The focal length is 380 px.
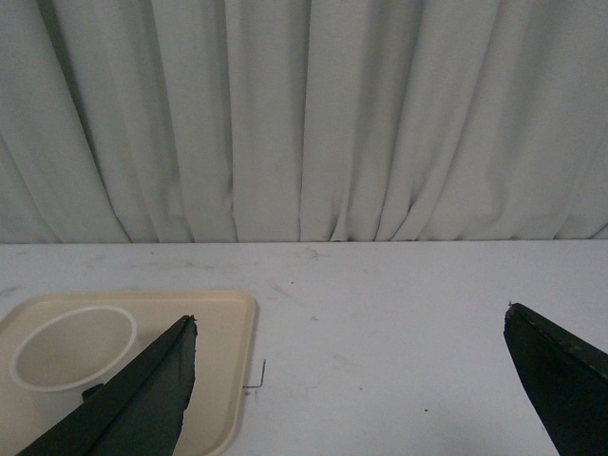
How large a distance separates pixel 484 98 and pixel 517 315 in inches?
18.72

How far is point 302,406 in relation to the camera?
37.4 centimetres

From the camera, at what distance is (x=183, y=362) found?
0.295 feet

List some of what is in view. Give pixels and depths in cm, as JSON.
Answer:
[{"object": "plate", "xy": [222, 332], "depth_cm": 45.8}]

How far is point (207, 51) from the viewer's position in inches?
17.74

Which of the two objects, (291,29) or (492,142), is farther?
(492,142)

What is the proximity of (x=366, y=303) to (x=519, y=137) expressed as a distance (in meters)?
0.32

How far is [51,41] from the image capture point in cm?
46.5

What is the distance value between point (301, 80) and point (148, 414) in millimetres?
466

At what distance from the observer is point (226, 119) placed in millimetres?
500

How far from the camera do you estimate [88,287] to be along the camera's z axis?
21.13 inches

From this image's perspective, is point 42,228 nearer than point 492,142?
No

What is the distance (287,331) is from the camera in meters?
0.46

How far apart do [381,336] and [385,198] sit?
21.5 centimetres

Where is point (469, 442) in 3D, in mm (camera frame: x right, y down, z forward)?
(151, 192, 342)

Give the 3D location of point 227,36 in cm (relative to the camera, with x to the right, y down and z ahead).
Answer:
(-8.9, -22.7, 43.5)

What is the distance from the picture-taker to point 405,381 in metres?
0.40

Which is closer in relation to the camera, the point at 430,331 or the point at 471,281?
the point at 430,331
